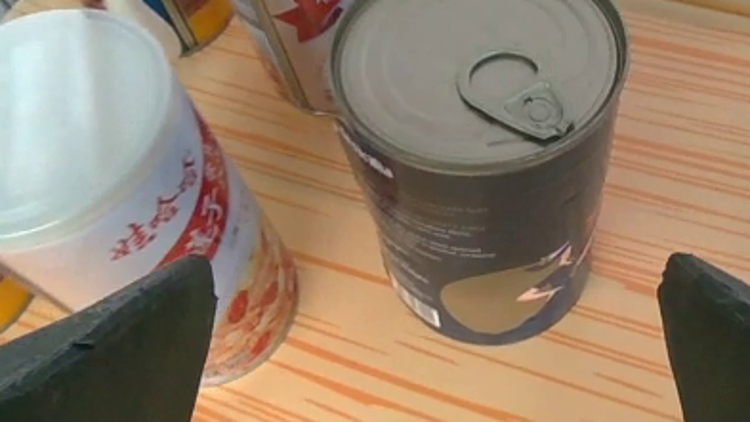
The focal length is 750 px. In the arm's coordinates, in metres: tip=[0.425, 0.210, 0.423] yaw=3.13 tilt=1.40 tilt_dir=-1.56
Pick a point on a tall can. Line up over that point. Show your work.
Tall can: pixel (54, 151)
Where the gripper would land: (483, 397)
Error right in the picture ≈ -0.084 m
Error up in the picture ≈ 0.028 m
Picture right, in the arm's axes = (cos(yaw), sin(yaw)) = (cos(3.13), sin(3.13)) = (-1.000, 0.012)
Picture up, in the arm's axes = (-sin(yaw), cos(yaw)) = (-0.012, -1.000)
Move = error right · picture right + error up · picture up = -0.084 · (-1.000, 0.012) + 0.028 · (-0.012, -1.000) = (0.084, -0.029) m
Goal = tip + move = (0.425, 0.210) + (0.084, -0.029) = (0.509, 0.181) m
Distance to move = √(0.084² + (-0.029)²) = 0.089 m
Lined up before moving (within 0.02 m)? 0.089 ≥ 0.02, so no
